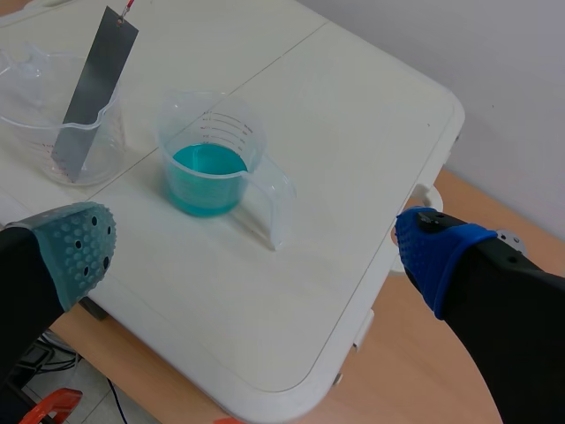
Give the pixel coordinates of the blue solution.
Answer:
[205,168]

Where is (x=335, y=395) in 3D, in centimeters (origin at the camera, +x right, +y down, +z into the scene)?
(6.5, 24.9, 46.0)

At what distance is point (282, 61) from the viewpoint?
514 millimetres

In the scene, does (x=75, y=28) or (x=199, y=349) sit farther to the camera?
(x=75, y=28)

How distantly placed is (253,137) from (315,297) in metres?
0.166

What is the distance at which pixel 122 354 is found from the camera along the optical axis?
1.481ft

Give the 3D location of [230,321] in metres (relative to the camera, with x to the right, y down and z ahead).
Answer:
(-0.051, 0.101, 0.309)

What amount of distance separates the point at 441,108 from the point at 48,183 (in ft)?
1.817

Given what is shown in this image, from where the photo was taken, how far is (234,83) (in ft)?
1.526

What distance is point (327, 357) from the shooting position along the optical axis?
31.6 cm

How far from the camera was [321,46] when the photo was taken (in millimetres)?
559

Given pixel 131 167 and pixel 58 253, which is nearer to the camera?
pixel 58 253

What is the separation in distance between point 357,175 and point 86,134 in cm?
30.0

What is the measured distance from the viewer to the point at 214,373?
0.284 meters

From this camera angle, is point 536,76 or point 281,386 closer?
point 281,386

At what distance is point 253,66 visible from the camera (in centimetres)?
49.2

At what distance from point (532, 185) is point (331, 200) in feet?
1.706

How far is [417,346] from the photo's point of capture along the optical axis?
0.523 metres
